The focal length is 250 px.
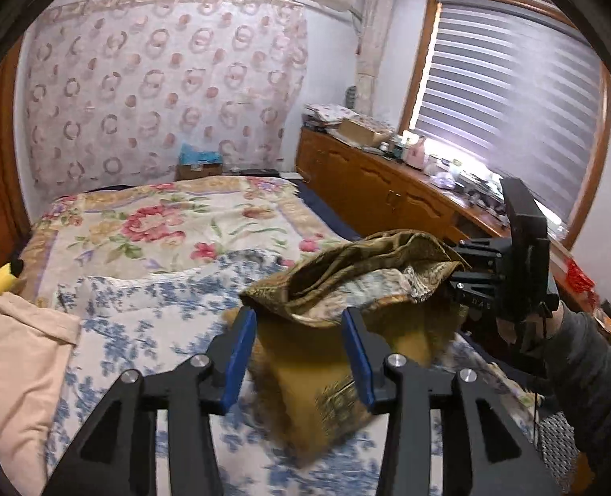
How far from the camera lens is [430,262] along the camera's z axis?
0.219m

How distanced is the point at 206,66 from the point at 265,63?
457 mm

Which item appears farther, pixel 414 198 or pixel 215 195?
pixel 414 198

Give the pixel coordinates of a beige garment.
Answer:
[19, 365]

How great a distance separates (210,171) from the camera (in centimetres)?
156.7

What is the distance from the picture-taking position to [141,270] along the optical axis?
62.9 cm

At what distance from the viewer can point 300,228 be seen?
101.7 cm

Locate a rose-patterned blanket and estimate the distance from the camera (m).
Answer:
[163,221], 0.856 m

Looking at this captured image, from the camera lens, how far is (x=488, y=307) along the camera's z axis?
0.596ft

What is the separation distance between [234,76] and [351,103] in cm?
103.6

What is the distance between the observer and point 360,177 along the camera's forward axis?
1.571 m

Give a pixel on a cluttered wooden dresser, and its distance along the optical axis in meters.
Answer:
[383,185], 1.435 meters

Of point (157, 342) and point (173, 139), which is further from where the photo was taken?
point (173, 139)

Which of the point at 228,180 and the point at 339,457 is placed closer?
the point at 339,457

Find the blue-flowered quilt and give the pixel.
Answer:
[151, 305]

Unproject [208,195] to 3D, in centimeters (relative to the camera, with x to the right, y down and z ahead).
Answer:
(-45.9, -25.2, 108.4)

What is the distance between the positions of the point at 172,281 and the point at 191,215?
0.417 meters

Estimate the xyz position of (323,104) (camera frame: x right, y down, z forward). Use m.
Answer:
(0.164, -1.291, 1.946)

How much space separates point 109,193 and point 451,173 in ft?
6.255

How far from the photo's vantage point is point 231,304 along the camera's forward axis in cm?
29.1

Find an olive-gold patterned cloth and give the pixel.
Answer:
[343,273]

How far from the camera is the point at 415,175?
1.322 meters
